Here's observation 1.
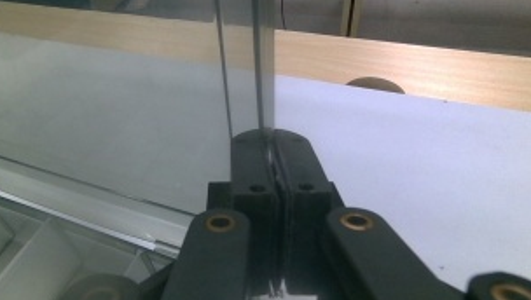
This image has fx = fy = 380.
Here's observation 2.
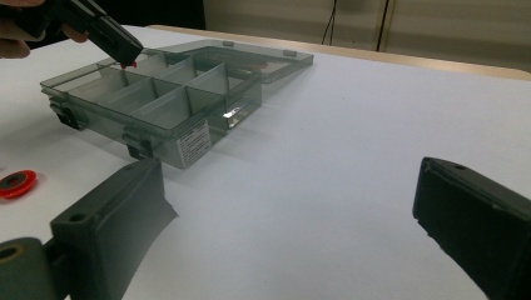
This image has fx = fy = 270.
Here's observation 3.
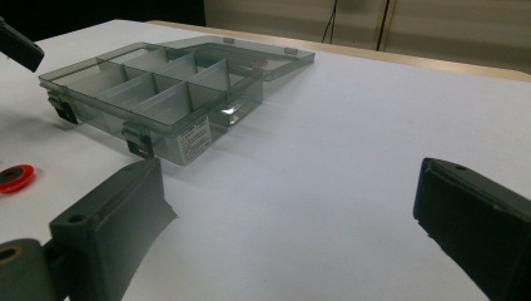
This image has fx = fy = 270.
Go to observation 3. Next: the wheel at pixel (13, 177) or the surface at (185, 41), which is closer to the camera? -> the wheel at pixel (13, 177)
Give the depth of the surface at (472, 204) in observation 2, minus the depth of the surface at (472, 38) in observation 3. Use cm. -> -114.1 cm
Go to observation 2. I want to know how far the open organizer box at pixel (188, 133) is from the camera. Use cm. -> 21.0 cm
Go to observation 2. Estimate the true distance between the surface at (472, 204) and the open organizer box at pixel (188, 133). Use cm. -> 18.3 cm
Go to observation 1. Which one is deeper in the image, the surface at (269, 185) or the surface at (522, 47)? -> the surface at (522, 47)
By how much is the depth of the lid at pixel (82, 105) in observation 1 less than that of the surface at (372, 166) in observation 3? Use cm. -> 7.0 cm
